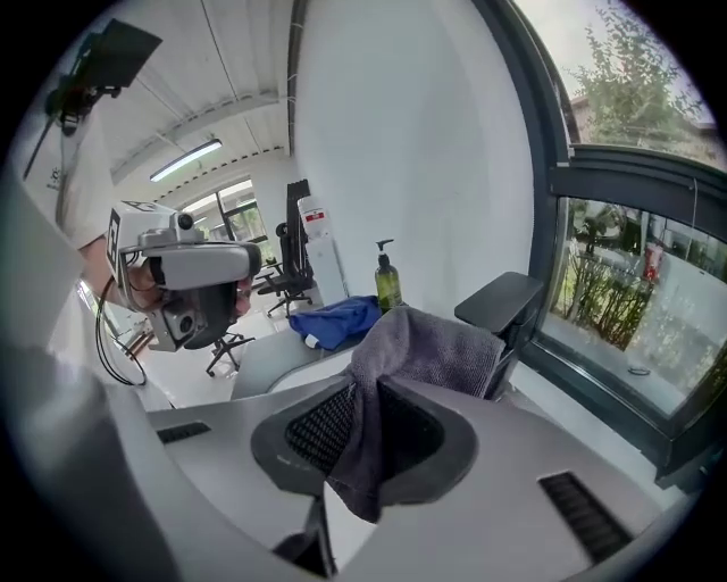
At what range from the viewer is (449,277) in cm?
41.8

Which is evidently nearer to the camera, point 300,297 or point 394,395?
point 394,395

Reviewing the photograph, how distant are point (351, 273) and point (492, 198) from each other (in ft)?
4.295

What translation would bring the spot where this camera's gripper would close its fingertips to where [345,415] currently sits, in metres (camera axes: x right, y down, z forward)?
(-0.006, 0.022, -0.014)

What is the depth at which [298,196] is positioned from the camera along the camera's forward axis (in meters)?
2.259

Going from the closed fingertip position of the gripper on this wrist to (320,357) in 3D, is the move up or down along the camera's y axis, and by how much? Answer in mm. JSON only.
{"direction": "down", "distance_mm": 89}

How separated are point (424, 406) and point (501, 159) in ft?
1.244

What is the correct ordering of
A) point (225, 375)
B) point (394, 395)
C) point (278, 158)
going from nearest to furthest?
point (394, 395) < point (225, 375) < point (278, 158)

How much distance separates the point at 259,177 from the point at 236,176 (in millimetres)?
554

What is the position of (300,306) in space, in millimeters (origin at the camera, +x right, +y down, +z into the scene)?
(-1004, 195, 2468)

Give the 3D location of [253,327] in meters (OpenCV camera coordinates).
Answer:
(-1.693, 0.516, 2.262)

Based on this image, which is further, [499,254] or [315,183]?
[315,183]

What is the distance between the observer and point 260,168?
2.848 metres

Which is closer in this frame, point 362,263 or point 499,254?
point 499,254

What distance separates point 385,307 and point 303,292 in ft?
7.593

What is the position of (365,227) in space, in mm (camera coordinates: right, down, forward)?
(-11, -336, 847)

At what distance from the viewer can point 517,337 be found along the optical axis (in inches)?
4.83

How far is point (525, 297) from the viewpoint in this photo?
0.109 m

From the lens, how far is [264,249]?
3811 millimetres

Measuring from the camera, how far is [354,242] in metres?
1.100

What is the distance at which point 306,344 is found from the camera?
402 millimetres

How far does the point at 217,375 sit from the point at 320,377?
2124 mm

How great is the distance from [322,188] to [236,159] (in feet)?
10.679

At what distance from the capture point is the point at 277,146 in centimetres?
268.7

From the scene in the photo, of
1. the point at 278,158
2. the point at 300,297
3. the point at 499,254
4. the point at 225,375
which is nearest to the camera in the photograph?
the point at 499,254

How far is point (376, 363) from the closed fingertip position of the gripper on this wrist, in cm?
1.5

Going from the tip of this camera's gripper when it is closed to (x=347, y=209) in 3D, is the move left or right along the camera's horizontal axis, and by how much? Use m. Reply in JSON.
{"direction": "left", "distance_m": 0.121}
